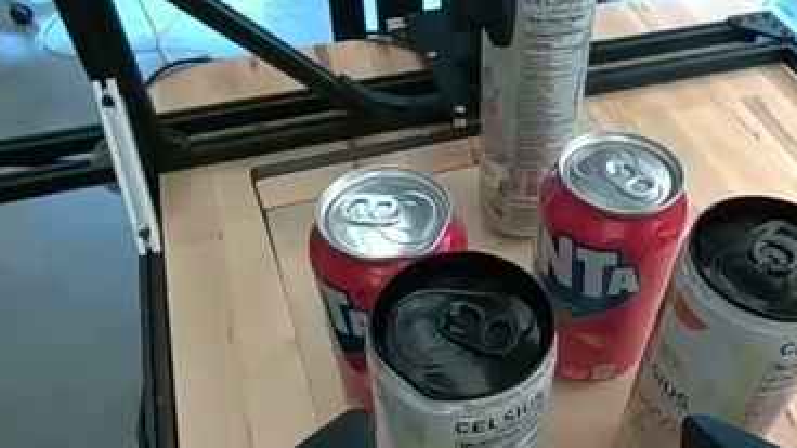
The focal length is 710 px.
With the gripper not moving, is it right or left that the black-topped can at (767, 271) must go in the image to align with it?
left

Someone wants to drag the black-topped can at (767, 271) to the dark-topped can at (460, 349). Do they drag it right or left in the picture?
left

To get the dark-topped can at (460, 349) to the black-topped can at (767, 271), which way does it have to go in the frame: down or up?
up

